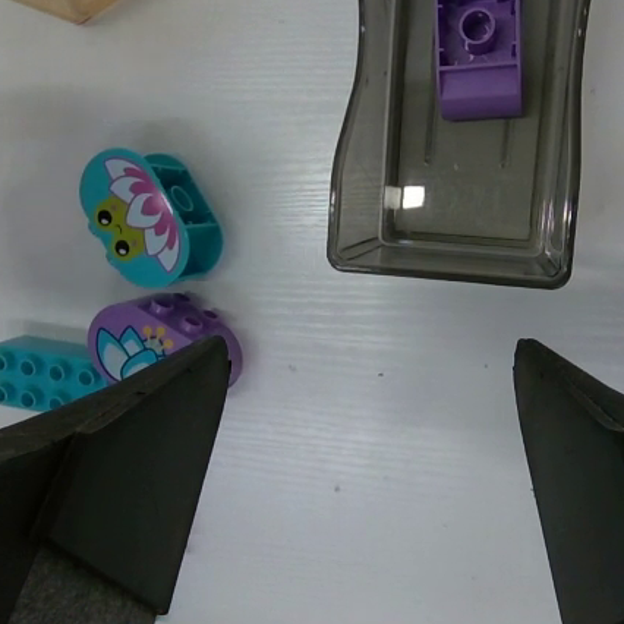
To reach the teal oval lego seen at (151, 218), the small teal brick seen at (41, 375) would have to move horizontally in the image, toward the right.
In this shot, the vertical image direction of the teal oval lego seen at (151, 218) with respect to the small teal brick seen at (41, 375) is up.
